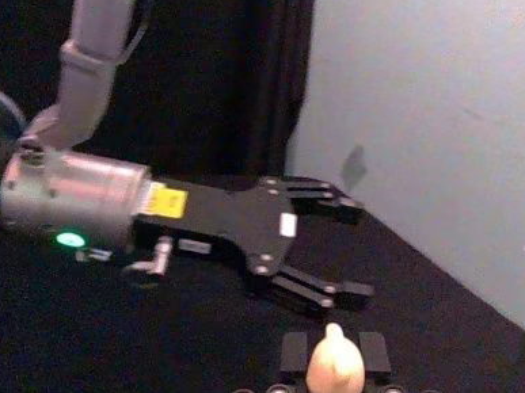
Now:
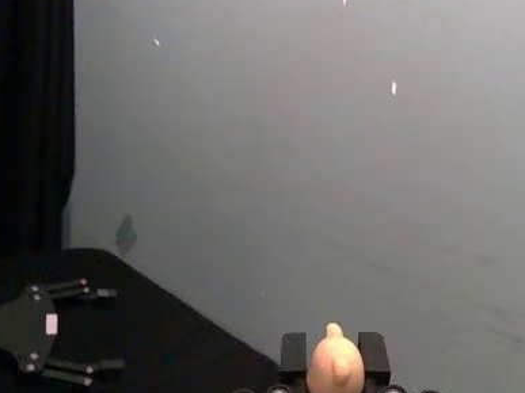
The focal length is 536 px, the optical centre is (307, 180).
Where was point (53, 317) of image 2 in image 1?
[290, 218]
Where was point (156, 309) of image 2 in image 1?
[384, 249]
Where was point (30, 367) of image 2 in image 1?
[261, 269]
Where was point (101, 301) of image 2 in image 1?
[344, 212]
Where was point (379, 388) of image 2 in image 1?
on the gripper
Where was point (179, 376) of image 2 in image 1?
[413, 328]
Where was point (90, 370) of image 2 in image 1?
[330, 290]
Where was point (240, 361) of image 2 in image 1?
[489, 326]
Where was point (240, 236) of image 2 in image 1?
[503, 172]
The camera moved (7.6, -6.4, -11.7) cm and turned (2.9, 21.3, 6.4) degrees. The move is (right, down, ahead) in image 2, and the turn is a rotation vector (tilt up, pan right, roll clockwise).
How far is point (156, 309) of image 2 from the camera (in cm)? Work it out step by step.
Match in image 1: (384, 249)
Lens distortion: small
With the camera's turn undone = (384, 249) rotated by (-2.9, -21.3, -6.4) degrees = (191, 280)
Shift in x = 191 - 156 = 35 px
Pixels from centre = 191 - 307 = -116 px
Depth = (focal length · move right - pixels from centre · move ahead) / shift = (536 · 7.6 - (-116) · (-11.7)) / 35 = (4073.6 - 1357.2) / 35 = 2716.4 / 35 = 77.6 cm
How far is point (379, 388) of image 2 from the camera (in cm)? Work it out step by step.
Match in image 1: it moves with the camera, so can't triangulate
Estimated depth ≈ 14.3 cm
